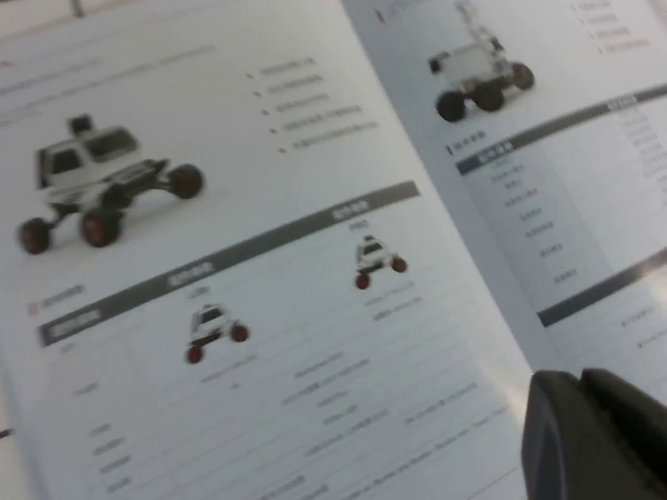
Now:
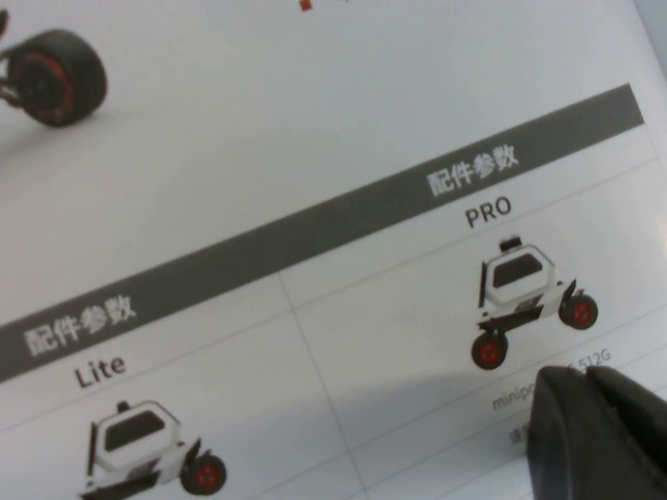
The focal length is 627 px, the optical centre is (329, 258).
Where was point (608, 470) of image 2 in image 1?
on the gripper
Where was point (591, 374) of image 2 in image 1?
on the gripper
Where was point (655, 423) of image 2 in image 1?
on the gripper
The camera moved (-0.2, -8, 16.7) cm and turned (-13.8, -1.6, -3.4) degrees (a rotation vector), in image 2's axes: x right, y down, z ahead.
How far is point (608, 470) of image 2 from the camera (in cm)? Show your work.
Match in image 1: it moves with the camera, so can't triangulate
Estimated depth ~ 7.8 cm
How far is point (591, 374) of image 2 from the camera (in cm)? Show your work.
Match in image 1: it moves with the camera, so can't triangulate
Estimated depth ~ 10.8 cm
